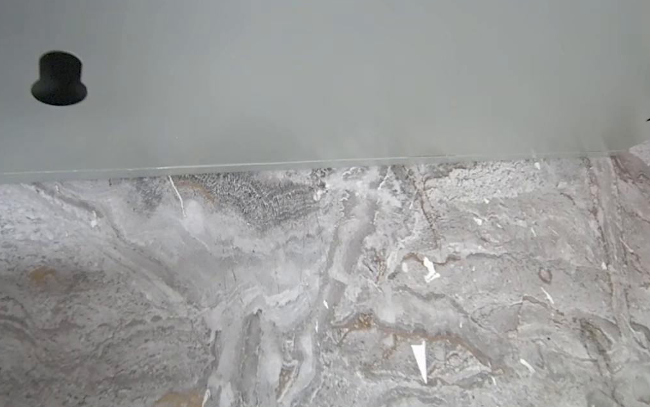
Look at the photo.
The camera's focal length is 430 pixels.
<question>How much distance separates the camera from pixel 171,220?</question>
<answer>0.185 m.</answer>
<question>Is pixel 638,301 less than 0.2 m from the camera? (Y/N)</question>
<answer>N.</answer>
